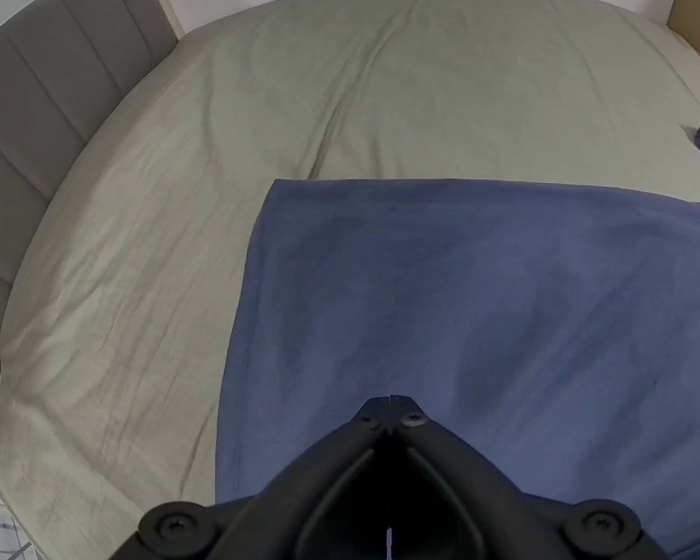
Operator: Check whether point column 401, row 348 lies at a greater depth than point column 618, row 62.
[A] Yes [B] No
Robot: [B] No
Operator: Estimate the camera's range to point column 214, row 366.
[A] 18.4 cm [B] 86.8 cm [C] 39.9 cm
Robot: [A] 18.4 cm
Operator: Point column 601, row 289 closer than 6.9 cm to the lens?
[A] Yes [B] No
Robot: [B] No
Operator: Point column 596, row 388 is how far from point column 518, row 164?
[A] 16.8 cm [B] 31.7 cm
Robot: [A] 16.8 cm
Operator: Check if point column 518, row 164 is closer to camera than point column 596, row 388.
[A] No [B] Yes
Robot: [A] No
